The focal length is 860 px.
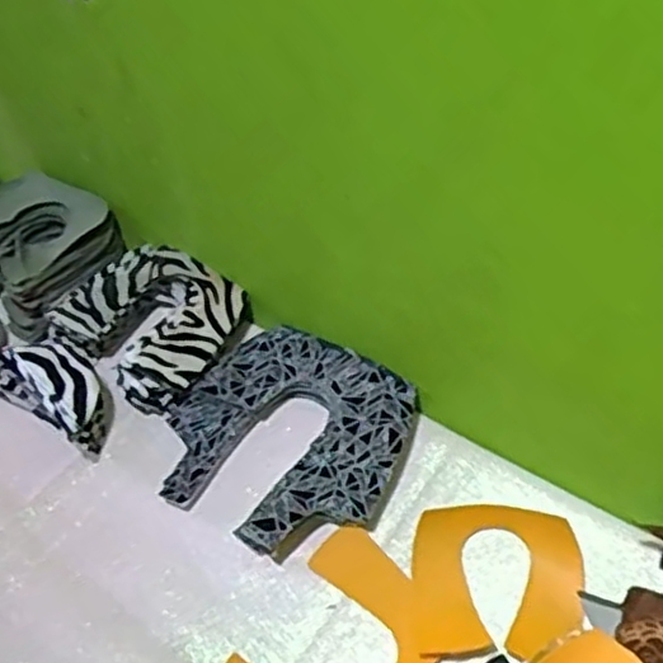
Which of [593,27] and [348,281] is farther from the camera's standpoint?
[348,281]

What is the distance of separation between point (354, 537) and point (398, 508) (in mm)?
44

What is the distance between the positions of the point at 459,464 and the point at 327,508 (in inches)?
4.84

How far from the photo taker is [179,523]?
2.248 ft

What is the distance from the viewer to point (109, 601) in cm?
64.6

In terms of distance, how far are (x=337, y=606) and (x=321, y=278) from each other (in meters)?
0.277

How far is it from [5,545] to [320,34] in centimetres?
46.1

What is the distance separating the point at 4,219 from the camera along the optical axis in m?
0.883

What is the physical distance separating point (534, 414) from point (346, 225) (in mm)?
211

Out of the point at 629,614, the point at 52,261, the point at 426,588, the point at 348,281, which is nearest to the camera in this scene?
the point at 629,614

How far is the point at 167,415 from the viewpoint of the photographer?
0.751 metres

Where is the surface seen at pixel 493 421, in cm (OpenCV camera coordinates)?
(13.2, 7.3, 70.4)

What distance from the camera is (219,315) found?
2.582 ft

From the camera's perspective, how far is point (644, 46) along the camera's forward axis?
427 mm

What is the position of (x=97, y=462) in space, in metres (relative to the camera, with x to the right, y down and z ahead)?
(-0.202, 0.113, 0.736)

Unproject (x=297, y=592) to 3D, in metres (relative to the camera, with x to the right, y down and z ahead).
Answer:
(-0.025, 0.196, 0.642)

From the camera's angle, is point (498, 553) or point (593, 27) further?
point (498, 553)

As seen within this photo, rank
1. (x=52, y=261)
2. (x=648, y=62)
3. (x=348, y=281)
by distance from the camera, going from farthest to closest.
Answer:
(x=52, y=261)
(x=348, y=281)
(x=648, y=62)

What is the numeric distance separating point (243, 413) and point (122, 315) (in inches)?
6.50

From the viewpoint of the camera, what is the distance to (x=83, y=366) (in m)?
0.737

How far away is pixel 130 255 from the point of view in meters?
0.848

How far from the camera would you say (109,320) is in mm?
802

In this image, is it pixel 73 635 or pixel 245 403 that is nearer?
pixel 73 635
